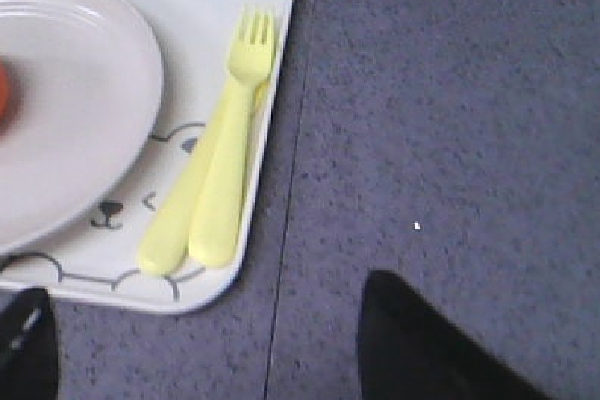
The side-to-side move that centers the gripper on the plate at <79, 53> is 7.6 cm left.
The forward offset of the plate at <79, 53> from the gripper's fingertips along the gripper's axis is 32.0 cm.
